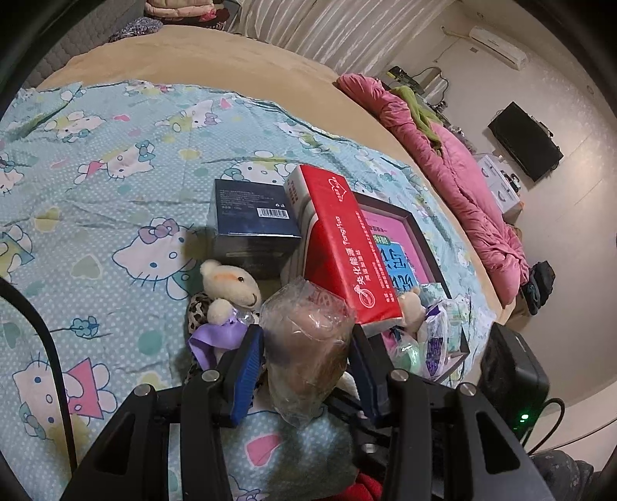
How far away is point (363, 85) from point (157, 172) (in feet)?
3.539

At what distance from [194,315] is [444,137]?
4.376 ft

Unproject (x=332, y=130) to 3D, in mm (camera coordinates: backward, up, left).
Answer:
(-547, 367, -69)

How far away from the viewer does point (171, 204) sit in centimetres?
23.0

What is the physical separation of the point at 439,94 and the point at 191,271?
139.48 inches

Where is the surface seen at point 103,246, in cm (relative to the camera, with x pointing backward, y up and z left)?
(-16.4, 2.2, 19.4)

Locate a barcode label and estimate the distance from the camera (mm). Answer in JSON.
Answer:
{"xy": [272, 213], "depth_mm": 210}

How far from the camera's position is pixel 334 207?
0.221m

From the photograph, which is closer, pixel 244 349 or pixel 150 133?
pixel 244 349

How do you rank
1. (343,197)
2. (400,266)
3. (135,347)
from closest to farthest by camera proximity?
(135,347) < (343,197) < (400,266)

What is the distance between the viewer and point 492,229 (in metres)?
0.740

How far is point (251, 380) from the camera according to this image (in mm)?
86

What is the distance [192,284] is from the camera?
20.5 centimetres

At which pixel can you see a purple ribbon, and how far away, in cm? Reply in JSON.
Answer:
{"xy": [218, 335], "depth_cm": 15.1}

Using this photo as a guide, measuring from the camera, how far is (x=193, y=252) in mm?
223

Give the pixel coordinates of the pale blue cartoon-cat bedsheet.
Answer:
(96, 185)

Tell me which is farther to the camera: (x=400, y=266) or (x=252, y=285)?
(x=400, y=266)

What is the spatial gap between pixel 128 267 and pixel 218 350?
4.73 inches

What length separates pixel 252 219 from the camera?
195 mm

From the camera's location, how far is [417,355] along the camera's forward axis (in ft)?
0.743
